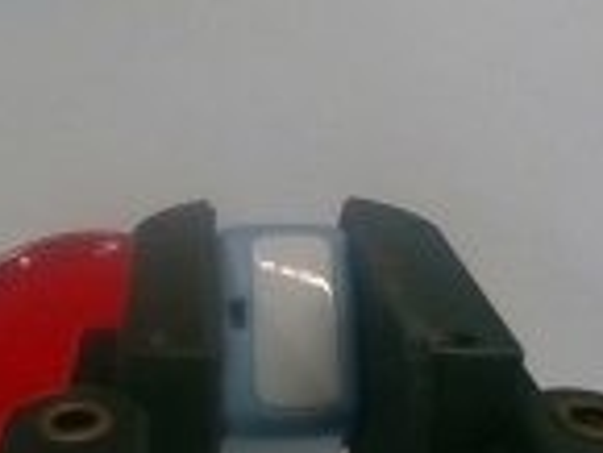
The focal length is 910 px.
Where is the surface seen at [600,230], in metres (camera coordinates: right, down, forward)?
(0.084, 0.001, 0.268)

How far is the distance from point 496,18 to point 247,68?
9.4 cm

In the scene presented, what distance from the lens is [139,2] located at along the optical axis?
32.1cm

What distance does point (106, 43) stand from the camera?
0.304 meters

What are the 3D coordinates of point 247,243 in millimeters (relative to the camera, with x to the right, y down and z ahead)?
(-6, 2, 96)

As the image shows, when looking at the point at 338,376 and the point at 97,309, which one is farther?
the point at 97,309

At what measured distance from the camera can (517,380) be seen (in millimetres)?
78

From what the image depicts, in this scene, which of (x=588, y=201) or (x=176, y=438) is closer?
(x=176, y=438)

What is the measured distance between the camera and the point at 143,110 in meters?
0.284

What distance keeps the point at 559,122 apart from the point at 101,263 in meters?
0.156

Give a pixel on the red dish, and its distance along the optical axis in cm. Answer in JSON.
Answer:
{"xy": [27, 338], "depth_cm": 21.0}

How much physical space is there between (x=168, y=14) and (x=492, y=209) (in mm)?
133

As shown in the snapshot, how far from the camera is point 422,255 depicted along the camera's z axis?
9.3cm

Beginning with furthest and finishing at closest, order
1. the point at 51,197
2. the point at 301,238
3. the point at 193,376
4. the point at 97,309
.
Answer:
the point at 51,197, the point at 97,309, the point at 301,238, the point at 193,376

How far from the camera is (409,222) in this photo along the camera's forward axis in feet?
0.330

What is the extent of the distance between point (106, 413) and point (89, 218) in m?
0.187

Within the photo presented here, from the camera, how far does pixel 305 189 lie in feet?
0.879

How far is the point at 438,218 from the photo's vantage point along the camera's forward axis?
26.5 cm
